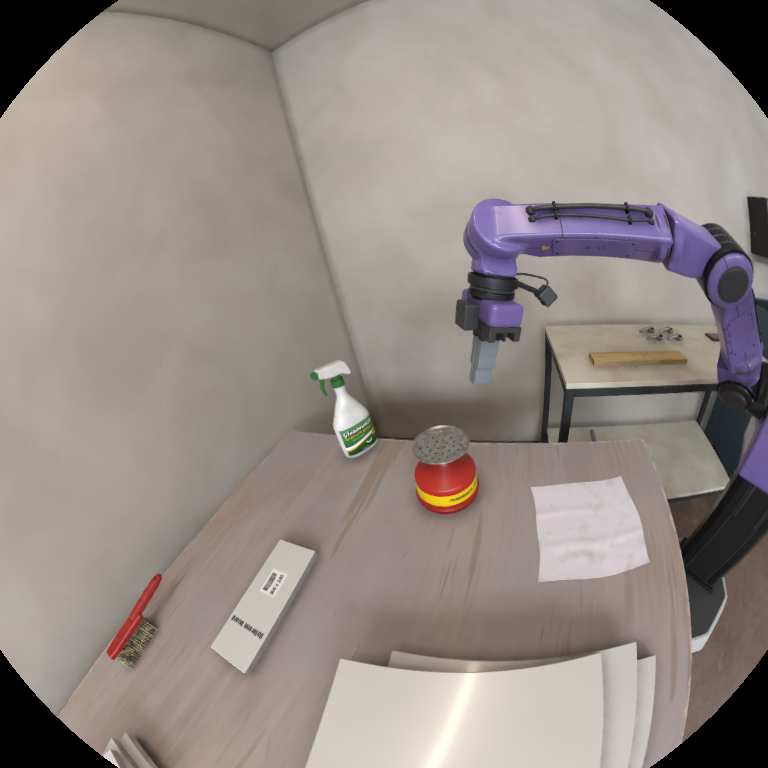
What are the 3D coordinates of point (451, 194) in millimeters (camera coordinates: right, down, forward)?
(291, -818, 1000)

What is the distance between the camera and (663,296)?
0.794 m

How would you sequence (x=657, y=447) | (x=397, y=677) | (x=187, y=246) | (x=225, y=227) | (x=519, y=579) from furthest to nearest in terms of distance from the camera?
(x=657, y=447)
(x=225, y=227)
(x=187, y=246)
(x=519, y=579)
(x=397, y=677)

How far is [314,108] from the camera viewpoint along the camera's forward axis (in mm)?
920

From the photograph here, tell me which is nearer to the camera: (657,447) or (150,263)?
(150,263)

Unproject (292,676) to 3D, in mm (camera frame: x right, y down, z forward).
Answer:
(-149, 476, 261)

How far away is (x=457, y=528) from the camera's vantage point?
485 mm

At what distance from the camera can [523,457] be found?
59.3cm

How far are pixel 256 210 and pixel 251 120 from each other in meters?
0.525

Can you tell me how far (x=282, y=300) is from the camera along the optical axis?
1.102 m

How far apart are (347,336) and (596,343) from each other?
48.84 inches

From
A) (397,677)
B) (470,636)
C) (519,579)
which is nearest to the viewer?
(397,677)

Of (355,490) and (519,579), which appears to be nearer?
(519,579)

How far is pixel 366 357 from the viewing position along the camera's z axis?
1610mm

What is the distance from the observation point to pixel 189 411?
72.4 centimetres

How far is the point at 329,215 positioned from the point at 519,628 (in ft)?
5.366

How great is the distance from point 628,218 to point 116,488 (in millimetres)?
1125

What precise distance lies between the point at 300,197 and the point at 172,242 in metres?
0.764

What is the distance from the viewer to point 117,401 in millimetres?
508

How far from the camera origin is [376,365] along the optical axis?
161.3 cm

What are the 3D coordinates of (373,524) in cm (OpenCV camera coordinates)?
(-2.2, 29.6, 54.4)

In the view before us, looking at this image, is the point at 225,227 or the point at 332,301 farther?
the point at 332,301

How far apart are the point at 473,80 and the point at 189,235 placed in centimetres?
130.6
